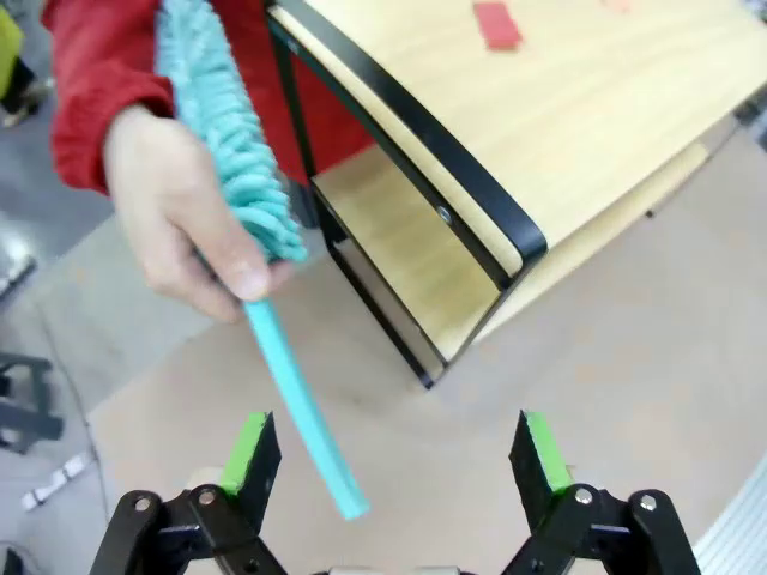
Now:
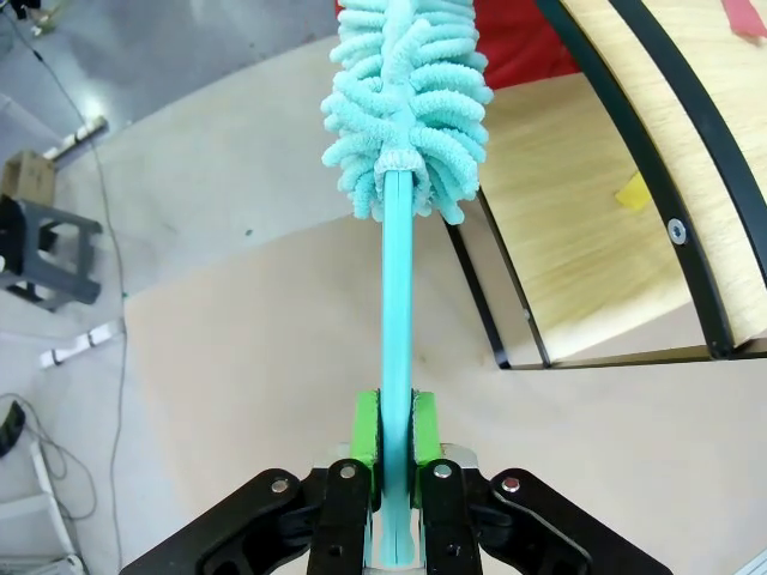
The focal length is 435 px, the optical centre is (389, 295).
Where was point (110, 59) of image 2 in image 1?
[26, 197]
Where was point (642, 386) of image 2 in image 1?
[565, 368]
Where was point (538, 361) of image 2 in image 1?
[460, 374]
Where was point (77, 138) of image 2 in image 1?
[10, 280]
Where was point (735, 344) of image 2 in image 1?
[507, 276]
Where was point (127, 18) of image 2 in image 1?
[34, 154]
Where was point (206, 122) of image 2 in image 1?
[127, 244]
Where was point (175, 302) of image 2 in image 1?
[134, 405]
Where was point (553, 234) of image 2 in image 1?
[421, 259]
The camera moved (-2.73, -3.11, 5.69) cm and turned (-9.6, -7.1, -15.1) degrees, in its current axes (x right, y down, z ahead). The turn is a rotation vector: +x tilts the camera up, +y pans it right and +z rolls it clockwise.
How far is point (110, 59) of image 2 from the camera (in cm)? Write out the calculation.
In image 1: (26, 197)
Lens distortion: too large to triangulate
Depth ≈ 163.4 cm
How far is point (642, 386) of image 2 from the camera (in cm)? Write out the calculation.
In image 1: (565, 368)
Lens distortion: too large to triangulate
Depth ≈ 40.7 cm
